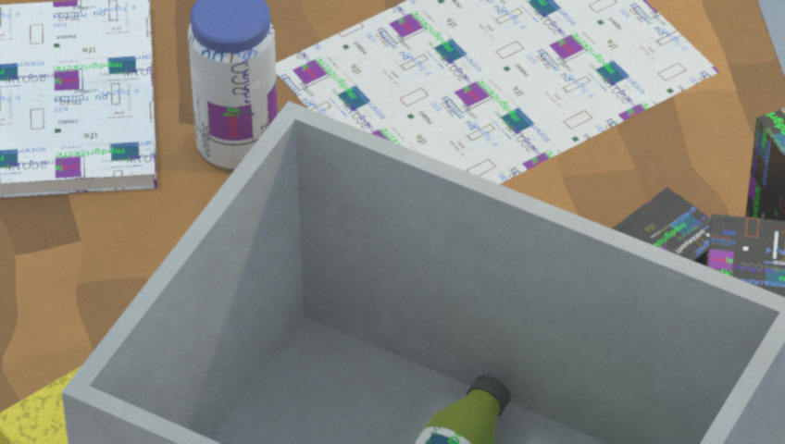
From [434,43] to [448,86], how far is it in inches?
1.94

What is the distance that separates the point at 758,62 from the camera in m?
2.653

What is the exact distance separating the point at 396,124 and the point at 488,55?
10.6 centimetres

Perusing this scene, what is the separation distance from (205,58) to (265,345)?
0.753 ft

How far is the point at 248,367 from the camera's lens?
240.9 cm

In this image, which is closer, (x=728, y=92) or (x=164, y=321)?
(x=164, y=321)

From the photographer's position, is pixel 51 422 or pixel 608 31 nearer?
pixel 51 422

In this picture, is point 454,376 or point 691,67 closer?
point 454,376

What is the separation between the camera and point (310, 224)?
2389mm

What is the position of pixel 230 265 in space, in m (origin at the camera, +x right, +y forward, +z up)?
(-0.114, 2.301, -0.030)

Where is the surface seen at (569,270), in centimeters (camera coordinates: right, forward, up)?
(12.3, 227.5, -3.4)

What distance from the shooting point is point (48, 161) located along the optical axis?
2.562m

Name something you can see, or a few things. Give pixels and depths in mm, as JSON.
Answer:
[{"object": "jar", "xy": [231, 77], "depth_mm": 2493}]

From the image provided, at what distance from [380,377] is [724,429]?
381 millimetres

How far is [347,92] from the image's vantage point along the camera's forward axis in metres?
2.633

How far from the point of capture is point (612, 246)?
223.3 centimetres

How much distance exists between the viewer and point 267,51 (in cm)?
249.5

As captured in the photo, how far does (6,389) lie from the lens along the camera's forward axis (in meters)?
2.433
